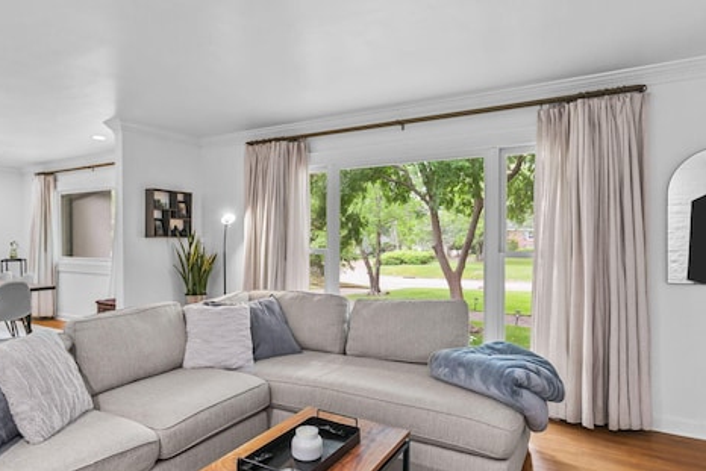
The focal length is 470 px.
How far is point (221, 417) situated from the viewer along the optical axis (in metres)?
2.44

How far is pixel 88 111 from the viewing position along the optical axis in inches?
166

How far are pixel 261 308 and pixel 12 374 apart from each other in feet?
5.57

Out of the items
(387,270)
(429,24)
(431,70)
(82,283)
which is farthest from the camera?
(82,283)

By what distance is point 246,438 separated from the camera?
266 centimetres

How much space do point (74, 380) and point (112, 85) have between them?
2357 mm

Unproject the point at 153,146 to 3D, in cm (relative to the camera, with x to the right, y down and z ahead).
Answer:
(-216, -96, 495)

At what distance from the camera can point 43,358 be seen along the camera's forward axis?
2.08 m

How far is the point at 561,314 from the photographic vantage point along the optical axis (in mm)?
3571

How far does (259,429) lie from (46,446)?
123 centimetres

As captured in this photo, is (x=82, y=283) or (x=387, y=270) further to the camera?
(x=82, y=283)

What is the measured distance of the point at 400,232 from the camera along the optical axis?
14.8ft

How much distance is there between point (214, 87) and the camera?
361 centimetres

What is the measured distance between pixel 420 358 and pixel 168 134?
367cm

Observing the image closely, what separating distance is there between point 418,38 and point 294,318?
2112mm

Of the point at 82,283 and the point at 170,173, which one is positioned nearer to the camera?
the point at 170,173

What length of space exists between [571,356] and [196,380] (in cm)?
261

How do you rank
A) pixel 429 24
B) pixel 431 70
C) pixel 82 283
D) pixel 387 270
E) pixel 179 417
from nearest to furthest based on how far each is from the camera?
1. pixel 179 417
2. pixel 429 24
3. pixel 431 70
4. pixel 387 270
5. pixel 82 283

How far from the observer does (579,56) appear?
3180mm

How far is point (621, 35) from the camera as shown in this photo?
2.86 metres

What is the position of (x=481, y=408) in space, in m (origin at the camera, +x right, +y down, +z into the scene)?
(0.63, 0.86, 2.39)

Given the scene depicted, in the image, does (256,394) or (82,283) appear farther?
(82,283)

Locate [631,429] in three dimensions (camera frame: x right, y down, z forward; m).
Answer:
(1.90, 1.33, 3.38)
